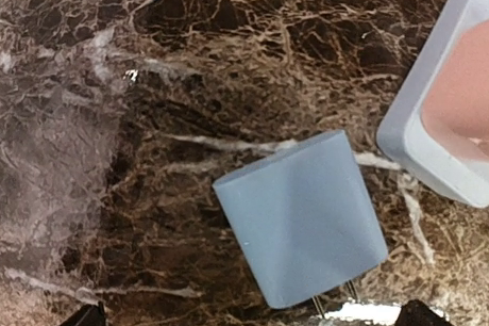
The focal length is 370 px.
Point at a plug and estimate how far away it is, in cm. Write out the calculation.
Position in the image: (298, 207)
Endpoints: (245, 258), (370, 200)
Span in pixels = √((370 − 245)² + (258 − 200)²) = 138 px
Actual span ≈ 3.9 cm
Depth = focal length × actual span ÷ span in pixels = 370 × 3.9 ÷ 138 = 10.5 cm
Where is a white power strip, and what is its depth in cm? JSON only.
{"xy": [473, 183], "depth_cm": 10.1}
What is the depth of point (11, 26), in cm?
12.2
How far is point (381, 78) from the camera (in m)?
0.128
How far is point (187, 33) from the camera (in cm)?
12.5
